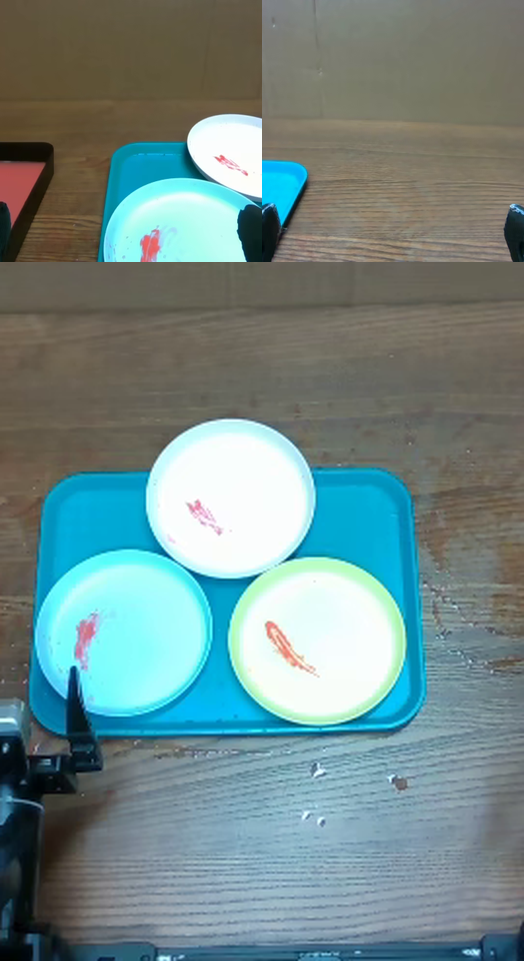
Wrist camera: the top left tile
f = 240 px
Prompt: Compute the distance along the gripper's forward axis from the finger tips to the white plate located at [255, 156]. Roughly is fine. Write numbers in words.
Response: twenty-five centimetres

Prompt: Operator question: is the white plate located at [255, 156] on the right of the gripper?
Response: yes

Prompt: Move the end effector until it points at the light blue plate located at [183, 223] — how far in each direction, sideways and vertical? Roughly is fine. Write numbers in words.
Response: seven centimetres to the right and fifteen centimetres down

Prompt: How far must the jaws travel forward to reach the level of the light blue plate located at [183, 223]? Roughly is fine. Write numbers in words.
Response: thirteen centimetres

